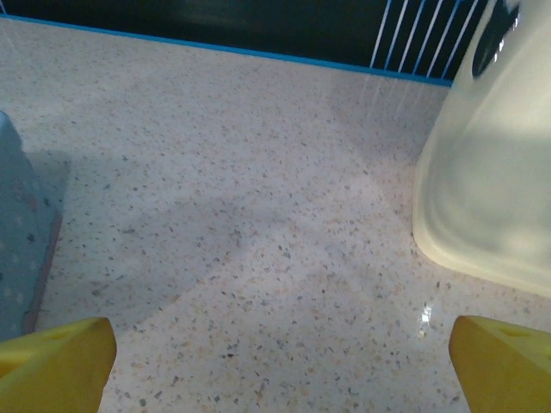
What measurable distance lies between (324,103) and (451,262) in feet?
0.665

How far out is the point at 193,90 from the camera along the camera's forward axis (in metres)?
0.338

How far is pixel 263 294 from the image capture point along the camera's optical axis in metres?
0.192

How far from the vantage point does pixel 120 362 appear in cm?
16.1

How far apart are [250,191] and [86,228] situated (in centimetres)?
11.1

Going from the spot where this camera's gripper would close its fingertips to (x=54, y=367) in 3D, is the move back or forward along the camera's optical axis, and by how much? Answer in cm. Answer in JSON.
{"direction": "back", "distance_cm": 2.2}

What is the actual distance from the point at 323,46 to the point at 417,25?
0.369ft

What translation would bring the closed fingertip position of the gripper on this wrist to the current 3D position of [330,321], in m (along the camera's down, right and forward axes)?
(0.026, 0.028, 0.091)

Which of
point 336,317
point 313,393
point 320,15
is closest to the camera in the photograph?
point 313,393

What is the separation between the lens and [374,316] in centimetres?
18.8

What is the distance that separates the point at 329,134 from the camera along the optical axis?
30.6 cm

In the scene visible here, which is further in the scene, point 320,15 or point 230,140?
point 320,15

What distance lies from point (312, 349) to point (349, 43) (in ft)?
1.255

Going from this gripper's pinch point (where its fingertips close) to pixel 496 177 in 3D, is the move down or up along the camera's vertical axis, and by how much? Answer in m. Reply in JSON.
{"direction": "up", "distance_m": 0.050}

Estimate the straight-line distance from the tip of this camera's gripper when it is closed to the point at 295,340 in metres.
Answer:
0.090

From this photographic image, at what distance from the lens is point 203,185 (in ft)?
0.812

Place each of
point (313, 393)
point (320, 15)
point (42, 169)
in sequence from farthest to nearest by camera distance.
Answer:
point (320, 15) → point (42, 169) → point (313, 393)

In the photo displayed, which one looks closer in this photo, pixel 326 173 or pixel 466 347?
pixel 466 347

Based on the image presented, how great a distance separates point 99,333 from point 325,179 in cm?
20.3

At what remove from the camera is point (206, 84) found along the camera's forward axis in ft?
1.142

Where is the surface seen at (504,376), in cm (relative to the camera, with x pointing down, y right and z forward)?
(3.6, 5.0, 7.2)

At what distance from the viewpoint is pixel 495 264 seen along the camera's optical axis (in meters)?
0.198

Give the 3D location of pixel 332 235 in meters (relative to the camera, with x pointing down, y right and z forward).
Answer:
(0.017, 0.037, 0.226)

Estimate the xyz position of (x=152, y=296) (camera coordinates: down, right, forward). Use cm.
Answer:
(4.8, -6.8, 18.6)

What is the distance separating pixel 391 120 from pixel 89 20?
0.427 m

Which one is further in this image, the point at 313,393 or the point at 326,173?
the point at 326,173

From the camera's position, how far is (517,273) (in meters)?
0.197
